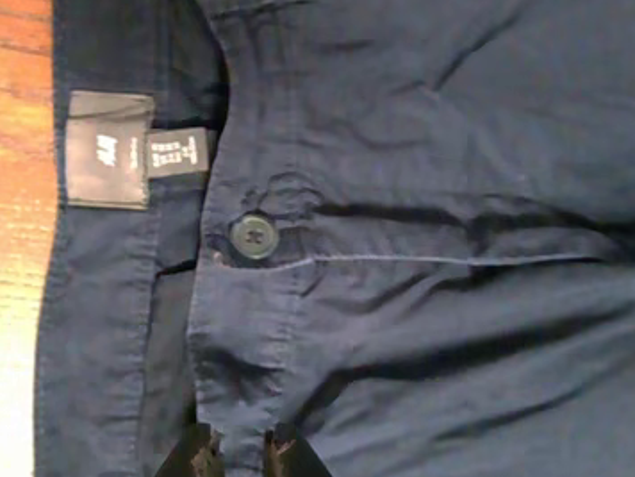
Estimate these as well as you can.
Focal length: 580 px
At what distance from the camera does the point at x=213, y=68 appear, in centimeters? 21.7 centimetres.
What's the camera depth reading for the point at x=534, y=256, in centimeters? 25.3 centimetres.
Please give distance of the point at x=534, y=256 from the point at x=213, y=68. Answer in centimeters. 15.1 centimetres.
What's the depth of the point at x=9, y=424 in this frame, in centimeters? 20.2 centimetres.
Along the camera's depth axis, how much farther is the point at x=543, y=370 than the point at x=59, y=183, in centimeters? 4.7 centimetres.
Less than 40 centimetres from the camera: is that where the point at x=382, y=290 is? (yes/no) Yes.
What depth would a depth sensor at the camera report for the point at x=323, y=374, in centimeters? 22.9 centimetres.
